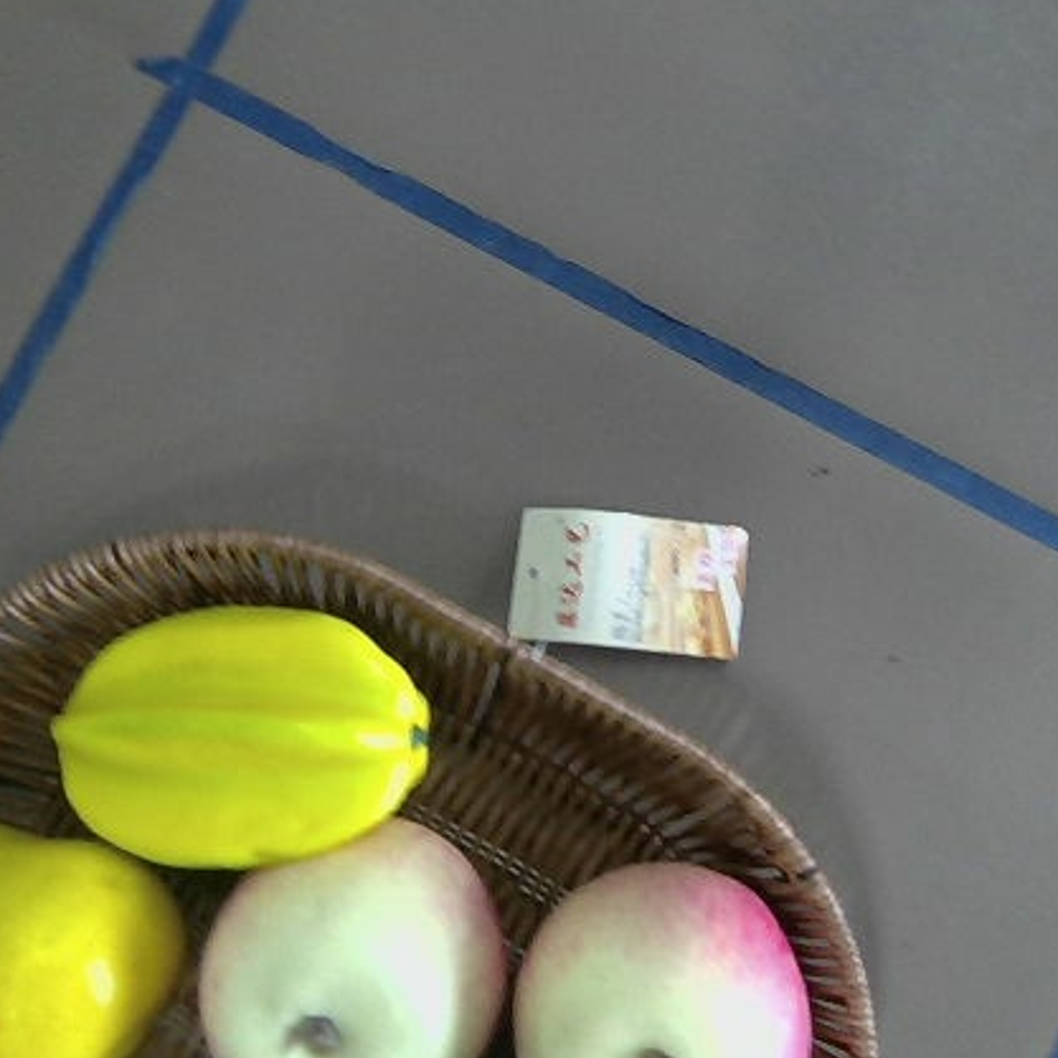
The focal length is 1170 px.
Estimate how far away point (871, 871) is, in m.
0.372
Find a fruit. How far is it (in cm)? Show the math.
Position in the image: (660, 1016)
Edge pixels: (516, 1005), (808, 1005)
Size in the image = 808 − 516 = 292 px
Real size ≈ 7.7 cm
Distance = focal length × real size / size in the image = 1170 × 7.7 / 292 = 30.9 cm
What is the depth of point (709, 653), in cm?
36.8
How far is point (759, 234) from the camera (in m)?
0.375
